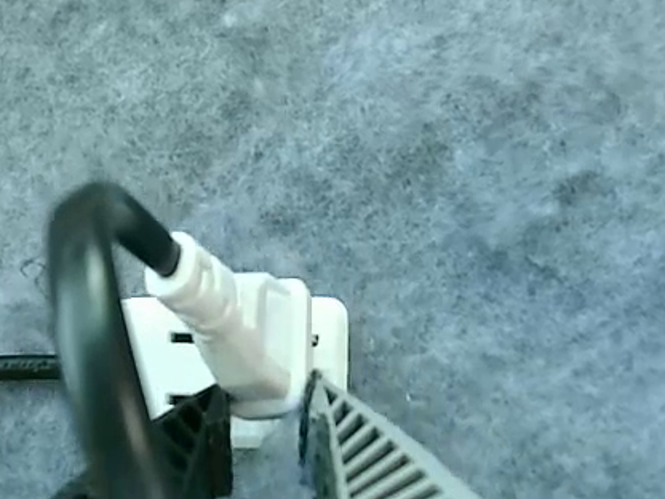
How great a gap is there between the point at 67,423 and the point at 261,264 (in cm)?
5.0

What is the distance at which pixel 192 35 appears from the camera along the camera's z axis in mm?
152

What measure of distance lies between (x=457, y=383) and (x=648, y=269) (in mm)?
40

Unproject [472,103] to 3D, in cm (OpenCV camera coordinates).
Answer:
(2.7, -2.8, 14.4)

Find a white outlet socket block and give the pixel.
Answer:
[323, 328]

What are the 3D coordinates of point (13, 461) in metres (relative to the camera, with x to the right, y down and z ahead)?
(-0.064, 0.042, 0.139)

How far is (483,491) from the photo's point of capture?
0.428ft

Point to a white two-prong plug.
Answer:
[245,335]

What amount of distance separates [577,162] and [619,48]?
2.3cm

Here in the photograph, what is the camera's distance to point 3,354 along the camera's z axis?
0.142m

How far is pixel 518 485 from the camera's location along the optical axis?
13.0 cm

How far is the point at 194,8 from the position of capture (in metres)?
0.153

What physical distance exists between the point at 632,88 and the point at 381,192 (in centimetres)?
5.0

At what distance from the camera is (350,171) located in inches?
5.64

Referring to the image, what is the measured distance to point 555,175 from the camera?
14.0 cm

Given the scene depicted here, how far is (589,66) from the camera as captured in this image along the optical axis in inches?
5.65
